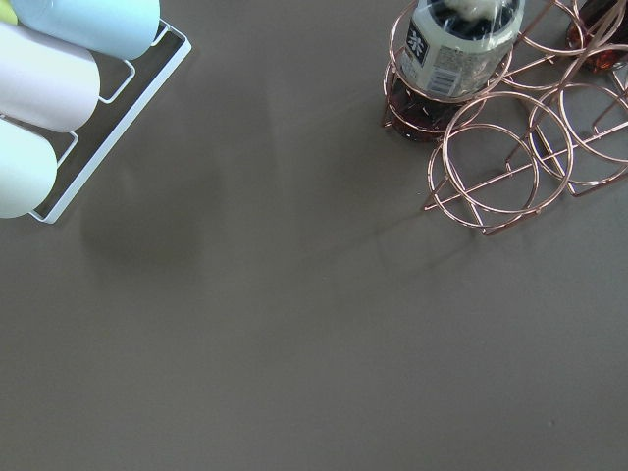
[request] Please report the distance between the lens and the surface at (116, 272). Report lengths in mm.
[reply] 440 millimetres
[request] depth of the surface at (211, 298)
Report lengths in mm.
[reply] 430 millimetres
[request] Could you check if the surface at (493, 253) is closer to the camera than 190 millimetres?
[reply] no
